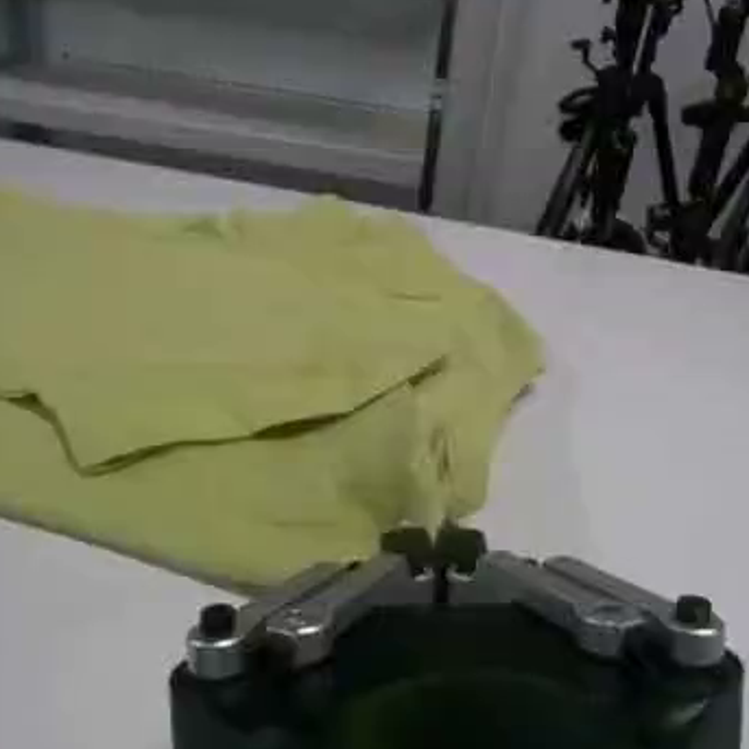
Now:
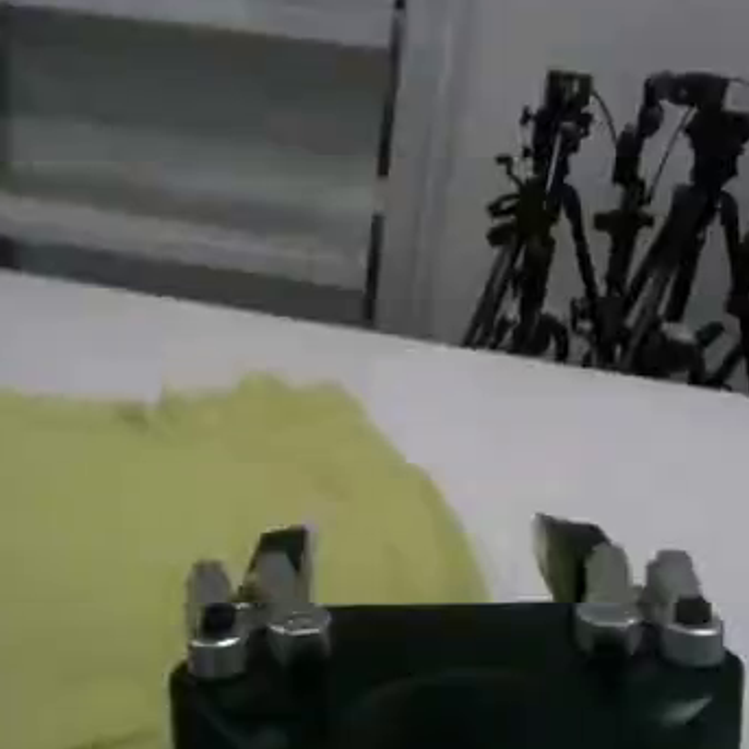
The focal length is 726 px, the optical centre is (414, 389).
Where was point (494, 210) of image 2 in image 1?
[566, 107]
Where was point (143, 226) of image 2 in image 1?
[183, 117]
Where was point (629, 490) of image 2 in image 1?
[746, 396]
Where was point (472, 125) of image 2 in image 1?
[541, 19]
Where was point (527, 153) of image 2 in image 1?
[607, 37]
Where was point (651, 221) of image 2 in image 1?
out of view
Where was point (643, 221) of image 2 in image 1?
[739, 115]
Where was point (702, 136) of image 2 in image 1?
out of view
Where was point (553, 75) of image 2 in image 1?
out of view
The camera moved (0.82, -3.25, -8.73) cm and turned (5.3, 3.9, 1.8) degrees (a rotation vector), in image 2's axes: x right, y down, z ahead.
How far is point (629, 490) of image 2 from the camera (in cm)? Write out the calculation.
Match in image 1: (746, 396)
Lens distortion: small
Corrected for the turn = (746, 396) rotated by (-5.3, -3.9, -1.8) degrees = (690, 453)
Shift in x = 690 - 629 = 61 px
Pixels from centre = 690 - 414 = 276 px
Depth = (focal length · move right - pixels from centre · move ahead) / shift = (726 · 0.82 - 276 · (-8.73)) / 61 = (595.32 - (-2409.48)) / 61 = 3004.8 / 61 = 49.3 cm
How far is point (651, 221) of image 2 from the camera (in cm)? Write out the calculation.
Match in image 1: out of view, so can't triangulate
Depth by eye ≈ 116.4 cm
